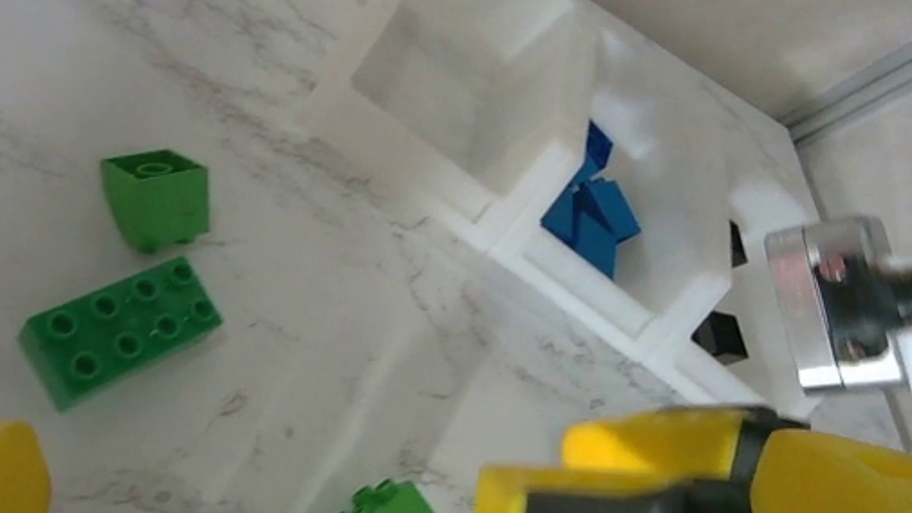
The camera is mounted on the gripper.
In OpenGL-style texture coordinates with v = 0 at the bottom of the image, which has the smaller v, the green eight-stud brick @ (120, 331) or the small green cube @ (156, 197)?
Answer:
The green eight-stud brick.
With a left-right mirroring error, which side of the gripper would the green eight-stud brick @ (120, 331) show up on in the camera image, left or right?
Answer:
Right.
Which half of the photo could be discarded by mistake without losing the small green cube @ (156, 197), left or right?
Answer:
Right.
